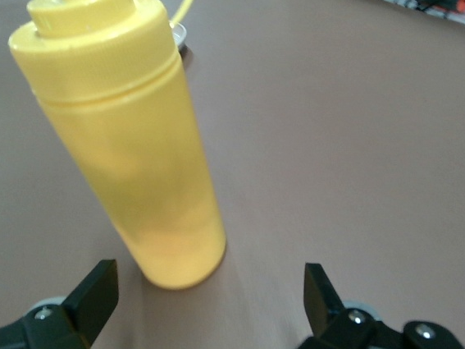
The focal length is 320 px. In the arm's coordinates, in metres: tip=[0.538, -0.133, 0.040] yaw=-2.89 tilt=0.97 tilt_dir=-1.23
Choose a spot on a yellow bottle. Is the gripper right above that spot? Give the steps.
Yellow bottle: at (97, 56)
Going straight down, the gripper lands at: (227, 307)
Error right in the image ≈ -0.020 m
Error up in the image ≈ 0.018 m
Image right, in the arm's axes = (cos(yaw), sin(yaw)) = (cos(-2.89), sin(-2.89)) = (-0.969, -0.249)
Image up, in the arm's axes = (-sin(yaw), cos(yaw)) = (0.249, -0.969)
Move = error right × image right + error up × image up = -0.020 × (-0.969, -0.249) + 0.018 × (0.249, -0.969) = (0.024, -0.012) m
Goal = tip + move = (0.538, -0.133) + (0.024, -0.012) = (0.562, -0.145) m
Length of the move = √(0.024² + (-0.012)²) = 0.027 m
Lined up (within 0.02 m)? 0.027 ≥ 0.02, so no
